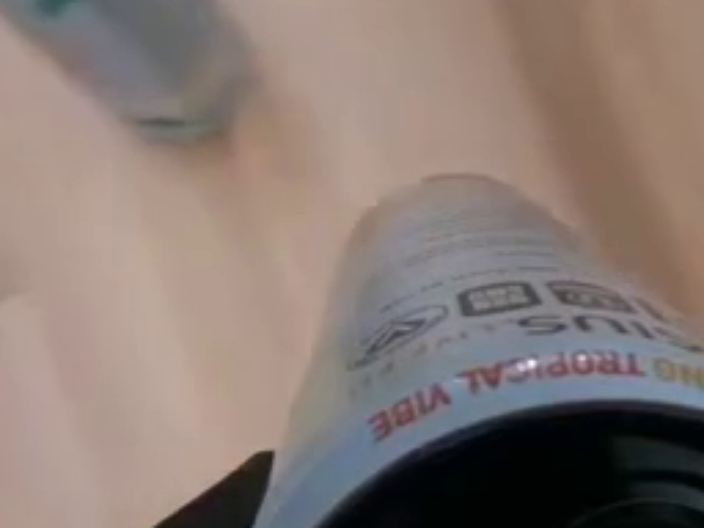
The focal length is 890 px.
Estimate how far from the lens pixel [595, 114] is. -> It's 0.336 m away.
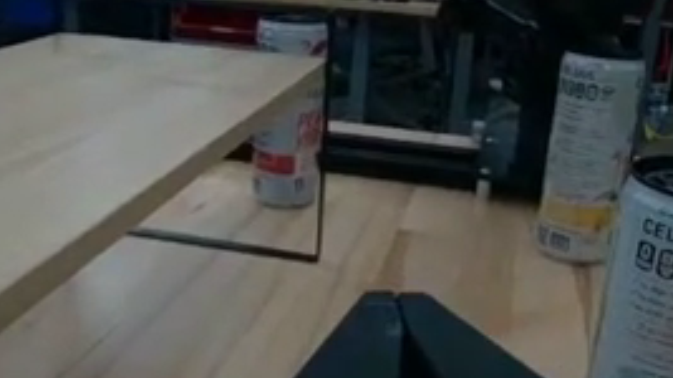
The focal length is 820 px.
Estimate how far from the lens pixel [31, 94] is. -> It's 0.415 m away.
